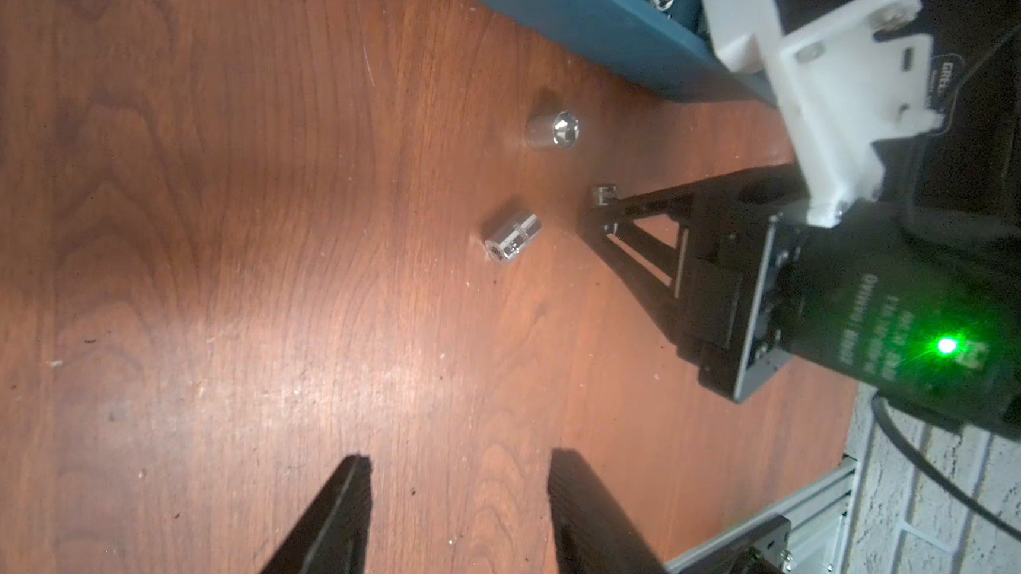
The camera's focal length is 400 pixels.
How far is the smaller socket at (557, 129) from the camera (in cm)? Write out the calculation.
Real size ≈ 2.6 cm
Edge pixels: (526, 129), (579, 129)
Size in pixels = 579 - 526 = 53 px
Depth = focal length * real size / size in pixels = 400 * 2.6 / 53 = 19.6 cm
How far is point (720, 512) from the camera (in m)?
0.373
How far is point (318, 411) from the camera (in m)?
0.170
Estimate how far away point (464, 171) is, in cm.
18.9
